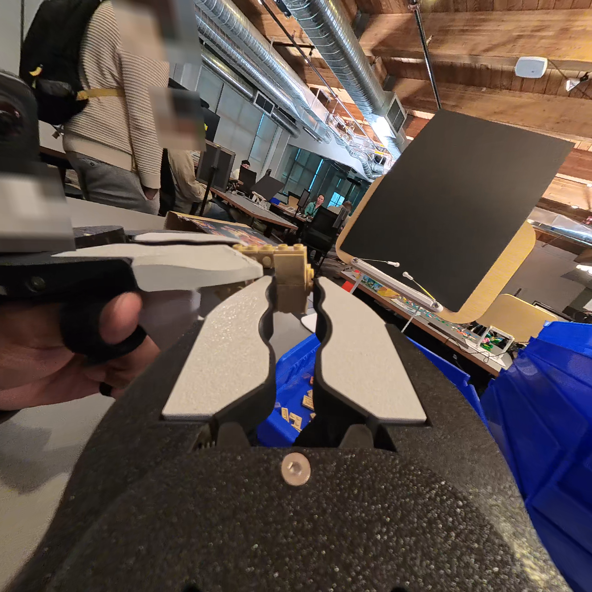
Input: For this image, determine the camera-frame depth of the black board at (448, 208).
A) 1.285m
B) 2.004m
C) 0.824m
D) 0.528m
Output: D) 0.528m
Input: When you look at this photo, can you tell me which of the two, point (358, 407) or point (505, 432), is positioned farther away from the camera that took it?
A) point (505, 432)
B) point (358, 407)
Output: A) point (505, 432)
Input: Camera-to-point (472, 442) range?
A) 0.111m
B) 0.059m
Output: B) 0.059m
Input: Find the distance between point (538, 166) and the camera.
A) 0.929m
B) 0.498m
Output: B) 0.498m
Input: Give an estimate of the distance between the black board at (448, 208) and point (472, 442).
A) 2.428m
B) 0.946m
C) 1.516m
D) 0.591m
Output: D) 0.591m
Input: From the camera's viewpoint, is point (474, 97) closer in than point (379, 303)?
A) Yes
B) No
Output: B) No
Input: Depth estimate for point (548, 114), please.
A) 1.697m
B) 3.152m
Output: B) 3.152m
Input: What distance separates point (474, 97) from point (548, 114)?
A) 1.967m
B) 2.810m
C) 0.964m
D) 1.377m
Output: C) 0.964m
